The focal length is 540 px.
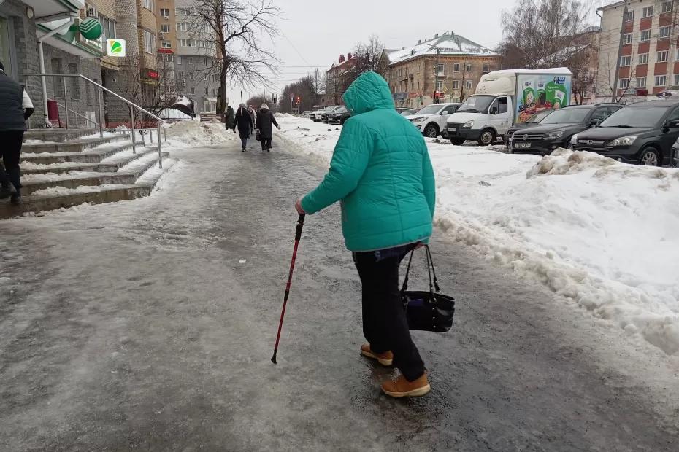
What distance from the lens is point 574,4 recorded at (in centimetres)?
5288

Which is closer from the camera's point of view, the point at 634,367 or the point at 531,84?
the point at 634,367

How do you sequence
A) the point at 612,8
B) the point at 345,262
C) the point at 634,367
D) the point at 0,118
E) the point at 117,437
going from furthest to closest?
the point at 612,8 → the point at 0,118 → the point at 345,262 → the point at 634,367 → the point at 117,437

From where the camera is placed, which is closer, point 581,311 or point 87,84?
point 581,311

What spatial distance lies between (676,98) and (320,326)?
14.3m

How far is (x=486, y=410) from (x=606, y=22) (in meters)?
77.0

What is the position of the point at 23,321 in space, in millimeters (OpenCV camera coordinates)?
(-2334, 704, 4016)

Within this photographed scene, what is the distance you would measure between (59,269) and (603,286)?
5.00 metres

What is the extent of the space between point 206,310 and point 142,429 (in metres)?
1.65

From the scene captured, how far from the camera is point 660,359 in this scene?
350 cm

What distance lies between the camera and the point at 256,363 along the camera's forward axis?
346cm

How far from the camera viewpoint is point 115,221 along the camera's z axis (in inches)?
292

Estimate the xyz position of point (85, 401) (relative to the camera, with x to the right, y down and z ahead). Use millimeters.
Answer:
(-1388, 961, 2973)

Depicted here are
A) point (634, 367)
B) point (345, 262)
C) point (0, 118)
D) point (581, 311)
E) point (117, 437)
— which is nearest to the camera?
point (117, 437)

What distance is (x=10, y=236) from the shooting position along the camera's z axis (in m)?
6.38

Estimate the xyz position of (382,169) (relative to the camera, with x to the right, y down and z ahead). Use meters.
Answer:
(0.23, -0.30, 2.87)

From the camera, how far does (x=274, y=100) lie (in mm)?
55250

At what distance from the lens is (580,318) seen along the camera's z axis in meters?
4.19

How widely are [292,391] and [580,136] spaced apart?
38.9 feet

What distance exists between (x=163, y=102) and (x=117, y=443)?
31.7 meters

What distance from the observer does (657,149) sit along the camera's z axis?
11992 millimetres

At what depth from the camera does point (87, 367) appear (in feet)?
11.0

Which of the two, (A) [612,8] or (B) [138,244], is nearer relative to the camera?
(B) [138,244]
